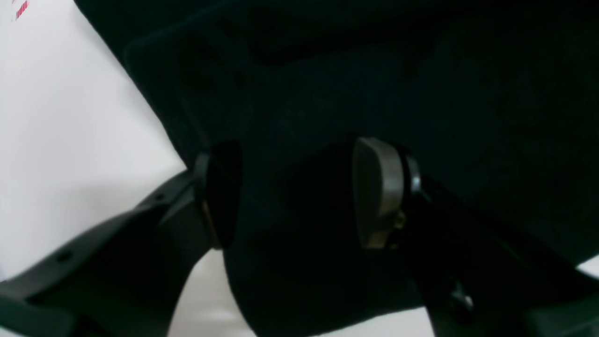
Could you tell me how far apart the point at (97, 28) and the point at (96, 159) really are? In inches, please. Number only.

3.4

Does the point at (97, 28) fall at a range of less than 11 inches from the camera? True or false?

True.

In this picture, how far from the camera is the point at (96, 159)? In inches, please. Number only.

7.0

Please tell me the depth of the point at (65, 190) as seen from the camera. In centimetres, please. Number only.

19.4

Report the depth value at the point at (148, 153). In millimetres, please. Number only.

161

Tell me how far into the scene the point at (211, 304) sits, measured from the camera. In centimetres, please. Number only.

16.2

